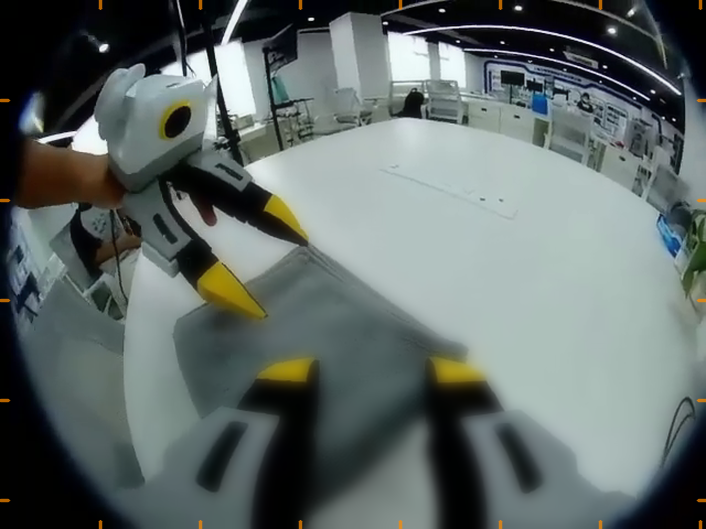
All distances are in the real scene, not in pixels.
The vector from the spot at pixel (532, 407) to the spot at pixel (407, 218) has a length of 268 mm.
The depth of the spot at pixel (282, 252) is 288 mm.
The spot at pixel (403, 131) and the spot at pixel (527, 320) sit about 765 mm from each other.
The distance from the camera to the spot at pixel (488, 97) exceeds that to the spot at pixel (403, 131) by 3159 mm.
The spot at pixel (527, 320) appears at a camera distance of 175 mm.
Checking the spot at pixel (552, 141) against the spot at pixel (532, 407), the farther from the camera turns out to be the spot at pixel (552, 141).
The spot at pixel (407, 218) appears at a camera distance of 313 mm.
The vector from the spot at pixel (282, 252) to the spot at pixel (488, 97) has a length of 5931 mm.
